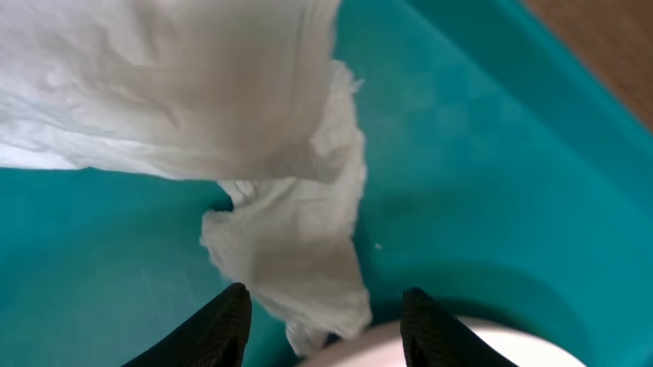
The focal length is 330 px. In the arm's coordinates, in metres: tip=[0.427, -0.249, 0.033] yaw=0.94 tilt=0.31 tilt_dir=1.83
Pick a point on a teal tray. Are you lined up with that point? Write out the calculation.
Teal tray: at (506, 208)
Going straight down, the gripper lands at: (320, 289)
Gap right in the picture ≈ 0.086 m
Gap up in the picture ≈ 0.013 m
Picture right, in the arm's axes = (cos(yaw), sin(yaw)) = (cos(0.94), sin(0.94)) = (0.590, 0.808)
Picture up, in the arm's axes = (-sin(yaw), cos(yaw)) = (-0.808, 0.590)
Move = gap right × picture right + gap up × picture up = 0.086 × (0.590, 0.808) + 0.013 × (-0.808, 0.590) = (0.040, 0.077) m
New position = tip + move = (0.427, -0.249) + (0.040, 0.077) = (0.467, -0.172) m
Length of the move = √(0.040² + 0.077²) = 0.087 m
Lined up (within 0.02 m)? 0.087 ≥ 0.02, so no
